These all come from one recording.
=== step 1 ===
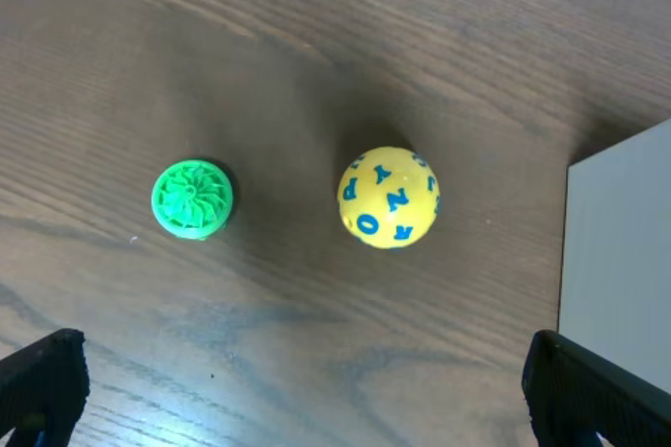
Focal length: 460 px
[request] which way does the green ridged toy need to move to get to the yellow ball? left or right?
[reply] right
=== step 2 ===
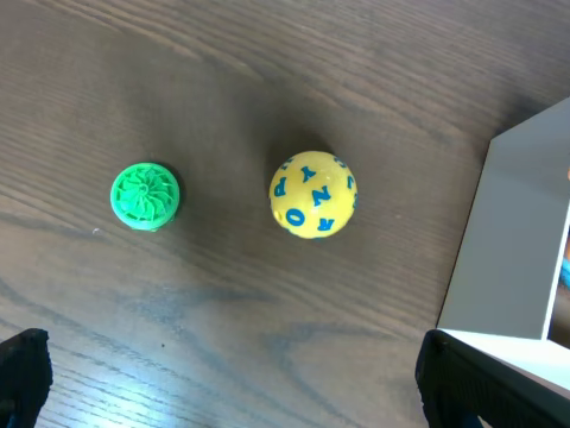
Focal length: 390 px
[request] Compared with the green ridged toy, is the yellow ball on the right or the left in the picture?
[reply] right
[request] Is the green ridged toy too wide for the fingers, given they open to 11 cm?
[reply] no
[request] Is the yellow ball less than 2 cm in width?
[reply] no
